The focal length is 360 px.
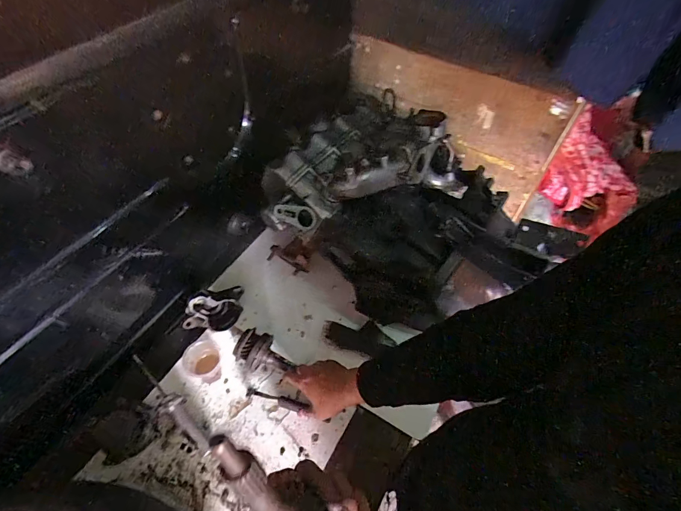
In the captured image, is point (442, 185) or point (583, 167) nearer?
point (442, 185)

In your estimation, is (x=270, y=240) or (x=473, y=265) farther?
(x=270, y=240)

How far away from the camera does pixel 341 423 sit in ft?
2.232

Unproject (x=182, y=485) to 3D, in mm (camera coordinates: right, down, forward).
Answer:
(-271, 394, 615)

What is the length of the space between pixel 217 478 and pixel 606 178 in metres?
1.792

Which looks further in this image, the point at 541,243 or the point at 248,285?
the point at 248,285

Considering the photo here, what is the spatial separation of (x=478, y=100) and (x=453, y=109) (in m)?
0.058

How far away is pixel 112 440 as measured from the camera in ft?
2.033

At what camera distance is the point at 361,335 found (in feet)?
2.479

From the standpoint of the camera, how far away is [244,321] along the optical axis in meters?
0.790

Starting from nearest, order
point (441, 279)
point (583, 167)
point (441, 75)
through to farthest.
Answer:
point (441, 279) < point (441, 75) < point (583, 167)

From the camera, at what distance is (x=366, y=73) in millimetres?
886

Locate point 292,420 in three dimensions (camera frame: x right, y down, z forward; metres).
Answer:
(-0.091, 0.313, 0.682)

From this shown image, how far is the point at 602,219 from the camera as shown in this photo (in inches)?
63.01

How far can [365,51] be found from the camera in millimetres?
821

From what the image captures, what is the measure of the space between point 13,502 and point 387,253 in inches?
26.56

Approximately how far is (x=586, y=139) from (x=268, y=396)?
1.740 metres

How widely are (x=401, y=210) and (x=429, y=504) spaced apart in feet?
1.501

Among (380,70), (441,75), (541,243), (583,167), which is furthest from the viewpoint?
(583,167)

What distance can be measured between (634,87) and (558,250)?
1.370ft

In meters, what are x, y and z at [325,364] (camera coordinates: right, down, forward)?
(-0.027, 0.196, 0.649)

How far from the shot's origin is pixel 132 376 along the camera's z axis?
67.6 centimetres

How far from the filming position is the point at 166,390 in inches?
27.34
